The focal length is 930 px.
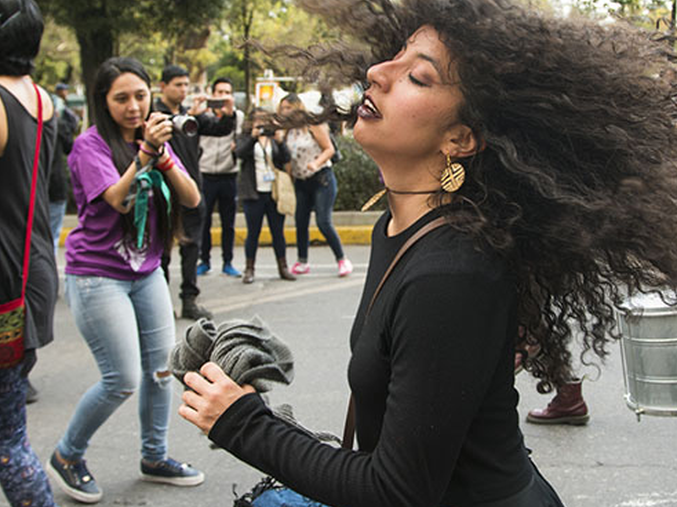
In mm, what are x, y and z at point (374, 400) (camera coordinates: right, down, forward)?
(64, 254, 1619)

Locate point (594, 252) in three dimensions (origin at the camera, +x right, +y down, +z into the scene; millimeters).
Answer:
(466, -1, 1655)

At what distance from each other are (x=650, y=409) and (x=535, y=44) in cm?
182

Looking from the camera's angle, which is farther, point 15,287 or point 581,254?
point 15,287

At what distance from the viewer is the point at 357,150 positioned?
13257 millimetres

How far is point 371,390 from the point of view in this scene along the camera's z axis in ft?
5.28

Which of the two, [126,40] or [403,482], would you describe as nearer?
[403,482]

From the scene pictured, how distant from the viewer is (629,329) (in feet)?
10.0

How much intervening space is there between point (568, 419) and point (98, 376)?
2.98 metres

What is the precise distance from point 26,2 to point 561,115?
223cm

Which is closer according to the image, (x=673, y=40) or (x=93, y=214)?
(x=673, y=40)

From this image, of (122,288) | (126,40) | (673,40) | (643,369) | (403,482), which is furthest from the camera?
(126,40)

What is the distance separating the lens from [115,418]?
5191 mm

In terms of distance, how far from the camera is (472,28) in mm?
1659

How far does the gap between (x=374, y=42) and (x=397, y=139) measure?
0.37 meters

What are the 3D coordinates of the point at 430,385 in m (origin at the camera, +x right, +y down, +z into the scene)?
(0.15, 0.21, 1.46)

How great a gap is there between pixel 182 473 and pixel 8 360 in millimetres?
1334

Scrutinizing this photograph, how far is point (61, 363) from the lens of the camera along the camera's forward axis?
643cm

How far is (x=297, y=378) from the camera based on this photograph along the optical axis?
582cm

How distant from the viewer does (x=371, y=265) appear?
1.81m

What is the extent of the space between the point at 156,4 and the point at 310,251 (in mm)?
5045

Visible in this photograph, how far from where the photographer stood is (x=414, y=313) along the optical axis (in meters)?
1.48

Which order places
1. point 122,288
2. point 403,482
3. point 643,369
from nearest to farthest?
point 403,482, point 643,369, point 122,288
